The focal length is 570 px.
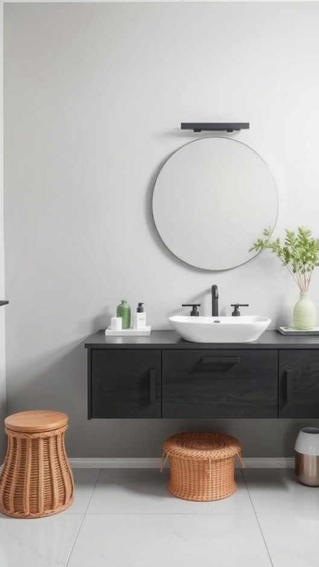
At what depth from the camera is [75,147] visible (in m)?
3.18

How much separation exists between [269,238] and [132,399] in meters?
1.16

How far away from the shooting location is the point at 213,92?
3.15 m

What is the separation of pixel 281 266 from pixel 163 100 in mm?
1131

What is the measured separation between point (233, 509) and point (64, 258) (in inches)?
62.3

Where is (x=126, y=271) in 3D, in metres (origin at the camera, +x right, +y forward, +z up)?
(-0.19, 3.20, 0.07)

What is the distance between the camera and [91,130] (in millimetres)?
3175

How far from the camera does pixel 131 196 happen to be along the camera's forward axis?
3.19 metres

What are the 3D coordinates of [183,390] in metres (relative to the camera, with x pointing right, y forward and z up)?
(0.12, 2.80, -0.52)

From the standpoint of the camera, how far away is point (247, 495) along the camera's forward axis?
2.86 metres

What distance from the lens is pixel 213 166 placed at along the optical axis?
3156 mm

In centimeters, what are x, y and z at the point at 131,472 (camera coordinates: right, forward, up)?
(-15, 318, -105)

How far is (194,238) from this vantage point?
3165 mm

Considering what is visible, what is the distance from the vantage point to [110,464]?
3.25 m

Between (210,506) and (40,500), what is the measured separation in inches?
31.6

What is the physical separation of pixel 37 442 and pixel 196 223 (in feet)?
4.62

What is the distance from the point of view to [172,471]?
2.91 metres

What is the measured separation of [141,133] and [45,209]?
2.24 ft
